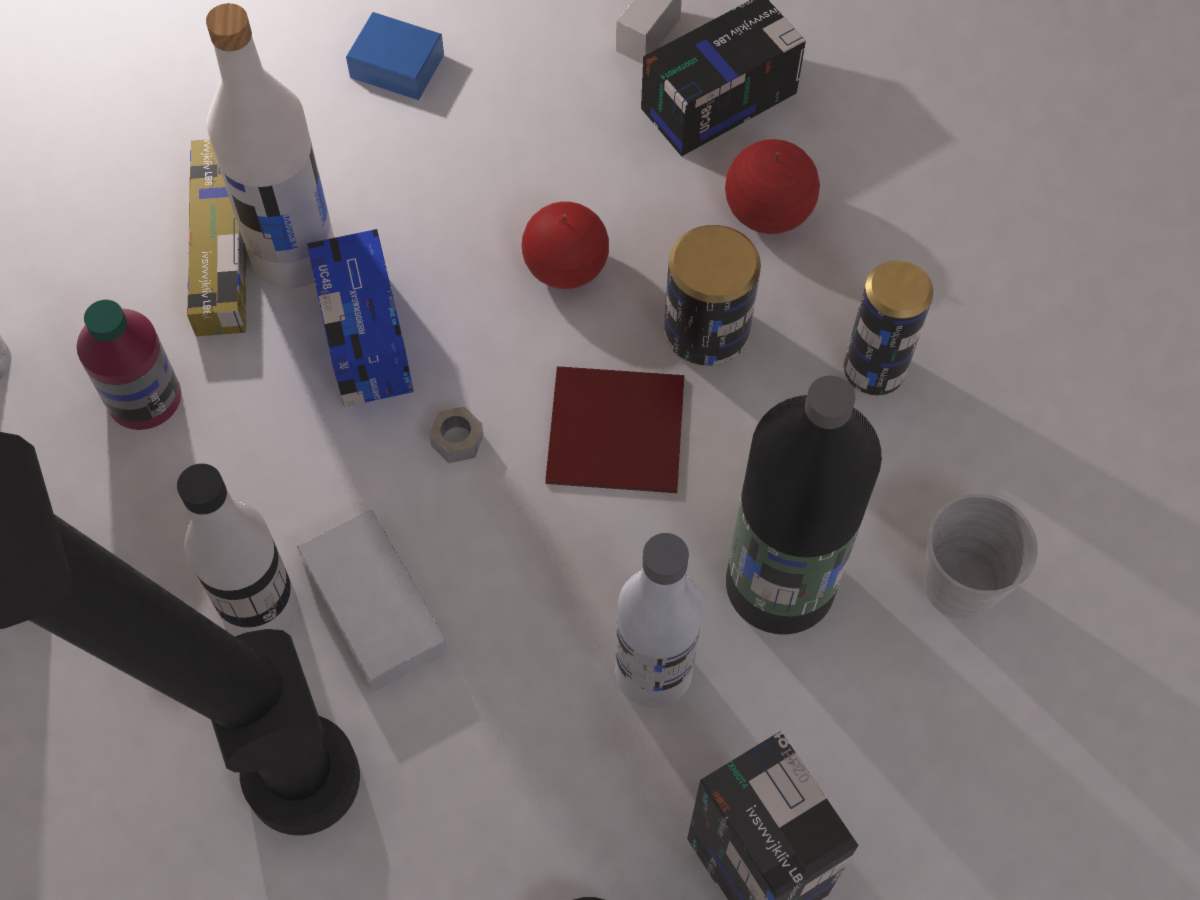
is the tile seen at [615, 430] further away than 300 centimetres from cam
Yes or no?
Answer: No
Estimate the camera's range to the bottle seen at [235, 556]. No need to be exact. Say it as you would aloud.
Answer: One hundred seventeen centimetres
In this picture, how far from the camera is the box seen at [213, 250]? No need to be exact. Say it as you would aloud.
Answer: One hundred forty-two centimetres
At what distance from the camera does the point at [666, 451] appear? No need to be exact. Say it as you would aloud.
Answer: One hundred thirty-seven centimetres
what is distance of the point at [37, 637] to the camera
No need to be exact. Say it as you would aloud.
Answer: One hundred thirty centimetres
How far away does the point at [765, 233] sit from the point where this was shot? No need to be exact. Say it as you would aloud.
Answer: One hundred forty-six centimetres
